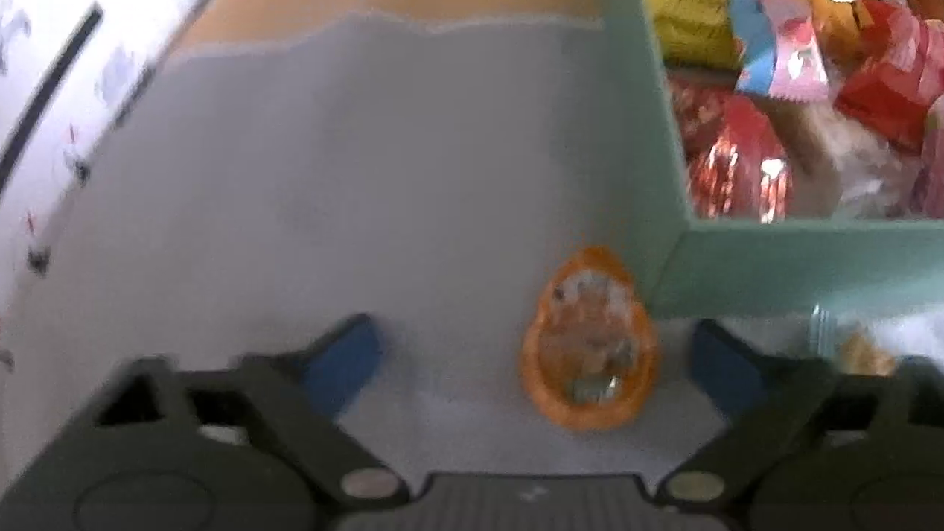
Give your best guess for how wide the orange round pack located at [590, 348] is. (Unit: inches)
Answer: 1.5 in
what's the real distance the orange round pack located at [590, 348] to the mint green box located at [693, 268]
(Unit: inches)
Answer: 1.4 in
